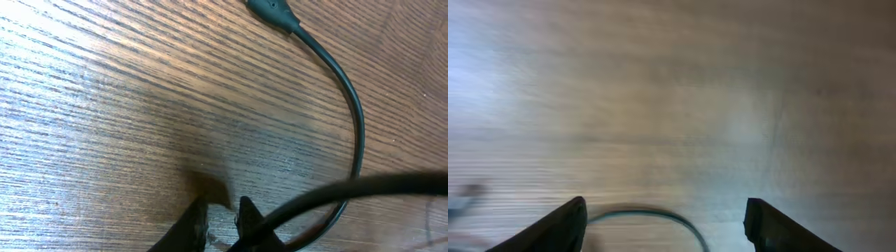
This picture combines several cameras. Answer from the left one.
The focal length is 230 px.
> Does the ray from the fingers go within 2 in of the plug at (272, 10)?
No
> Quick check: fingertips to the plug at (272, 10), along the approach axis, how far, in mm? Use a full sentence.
In the pointing direction, the distance still to close between the jaws and the plug at (272, 10) is 29 mm.
